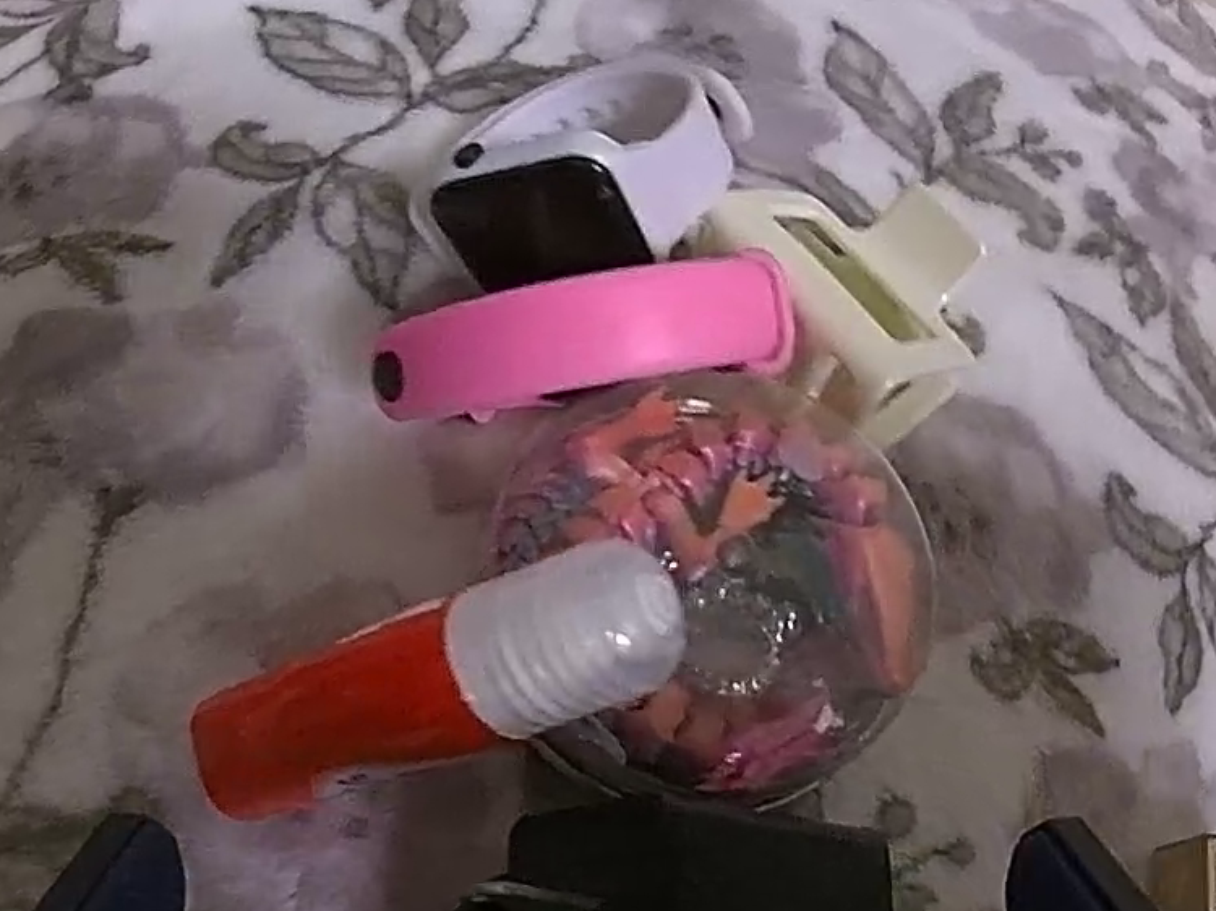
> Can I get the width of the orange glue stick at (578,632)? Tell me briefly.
I'd put it at 18 mm.
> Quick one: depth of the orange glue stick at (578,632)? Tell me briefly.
It's 107 mm away.
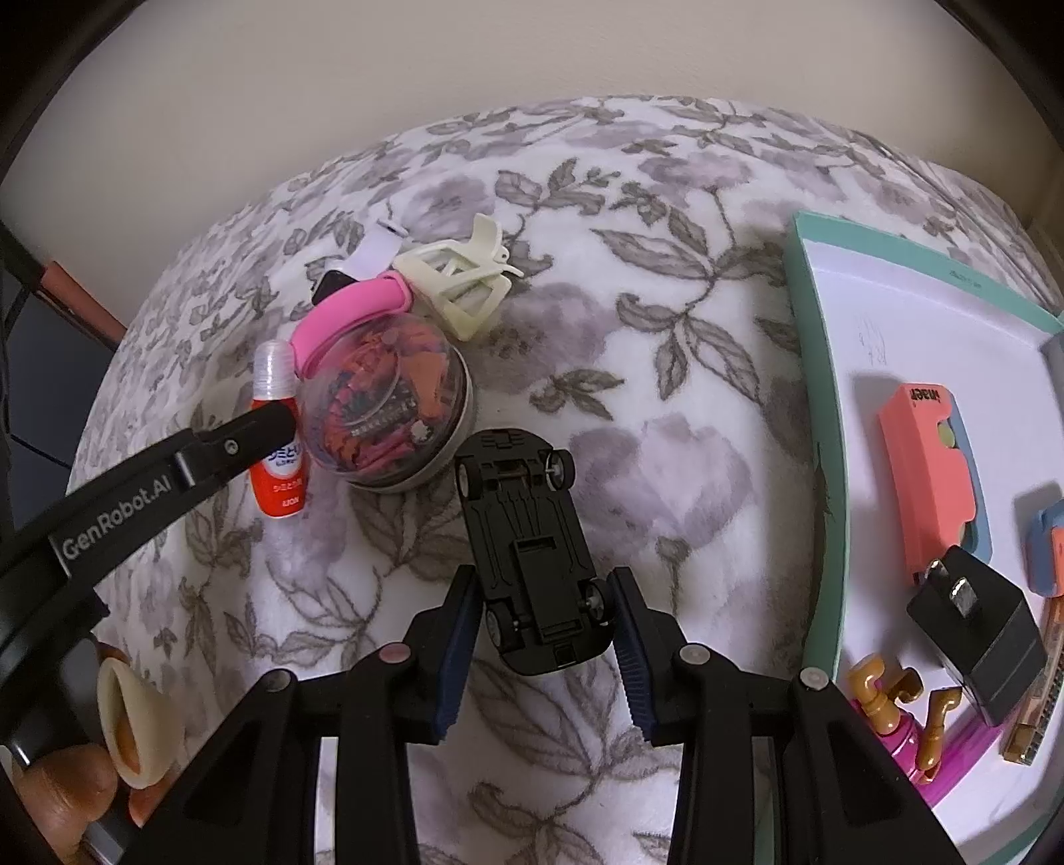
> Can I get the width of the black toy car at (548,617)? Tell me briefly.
I'd put it at 31 mm.
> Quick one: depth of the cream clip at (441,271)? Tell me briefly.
It's 158 mm away.
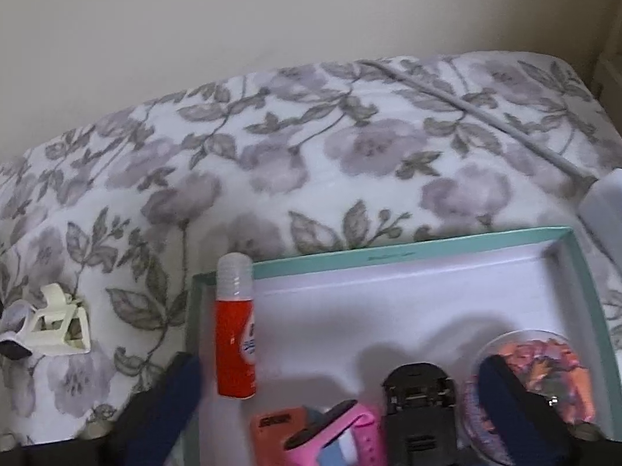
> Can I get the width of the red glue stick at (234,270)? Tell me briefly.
I'd put it at 20 mm.
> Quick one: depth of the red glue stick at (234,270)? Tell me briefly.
It's 175 mm away.
